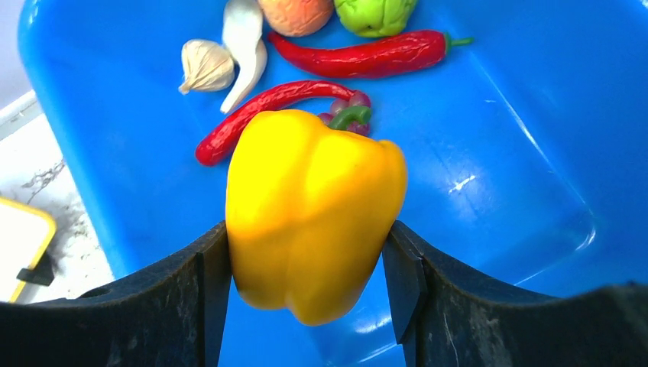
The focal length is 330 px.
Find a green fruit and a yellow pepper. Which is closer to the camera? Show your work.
Green fruit: at (374, 18), depth ~ 23.7 cm
Yellow pepper: at (318, 177), depth ~ 11.2 cm
Comparison: 11.2 < 23.7
Answer: yellow pepper
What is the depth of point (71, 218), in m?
0.383
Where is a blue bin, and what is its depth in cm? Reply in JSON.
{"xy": [516, 125], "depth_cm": 24.8}
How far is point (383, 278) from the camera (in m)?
0.278
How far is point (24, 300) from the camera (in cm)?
39.6
